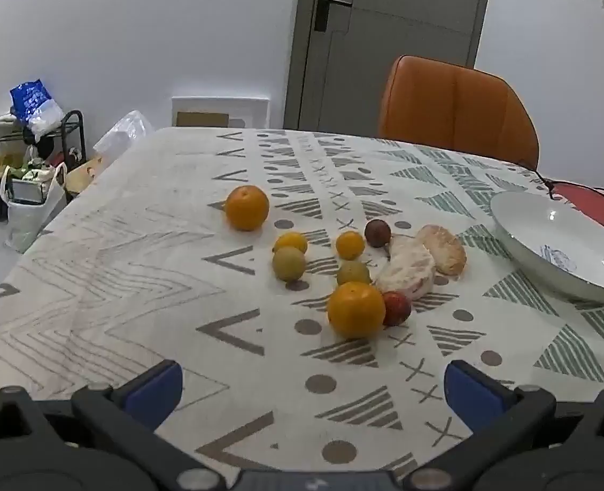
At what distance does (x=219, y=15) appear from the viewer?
1.54m

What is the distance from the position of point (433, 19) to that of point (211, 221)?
1764 mm

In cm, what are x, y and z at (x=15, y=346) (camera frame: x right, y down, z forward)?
(-19.5, 6.4, 21.2)

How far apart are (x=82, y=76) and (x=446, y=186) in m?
1.82

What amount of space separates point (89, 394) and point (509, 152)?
1.08 m

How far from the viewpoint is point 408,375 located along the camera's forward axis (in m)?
0.24

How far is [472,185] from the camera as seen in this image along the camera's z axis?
0.54 meters

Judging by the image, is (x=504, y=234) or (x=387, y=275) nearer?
(x=387, y=275)

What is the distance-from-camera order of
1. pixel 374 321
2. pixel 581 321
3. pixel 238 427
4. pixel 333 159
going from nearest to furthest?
1. pixel 238 427
2. pixel 374 321
3. pixel 581 321
4. pixel 333 159

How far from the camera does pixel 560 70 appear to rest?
1117 mm

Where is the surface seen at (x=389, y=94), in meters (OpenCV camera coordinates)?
(0.192, -0.338, 0.831)

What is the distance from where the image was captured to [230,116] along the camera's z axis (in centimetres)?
175.9

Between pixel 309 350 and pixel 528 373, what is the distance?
0.527 ft

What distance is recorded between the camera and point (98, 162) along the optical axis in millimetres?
1641

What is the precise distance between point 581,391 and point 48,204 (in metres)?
1.77

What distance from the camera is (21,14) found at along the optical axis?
4.411 ft

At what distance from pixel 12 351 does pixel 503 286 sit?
1.317 feet

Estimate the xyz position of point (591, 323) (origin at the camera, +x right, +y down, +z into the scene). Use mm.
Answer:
(273, 70, 297)

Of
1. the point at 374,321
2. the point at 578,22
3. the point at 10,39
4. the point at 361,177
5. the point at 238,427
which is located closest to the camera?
the point at 238,427

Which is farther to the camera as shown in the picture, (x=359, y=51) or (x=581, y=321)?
(x=359, y=51)

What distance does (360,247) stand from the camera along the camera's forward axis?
0.34 m

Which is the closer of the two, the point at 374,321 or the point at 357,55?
the point at 374,321

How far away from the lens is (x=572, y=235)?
0.42 meters
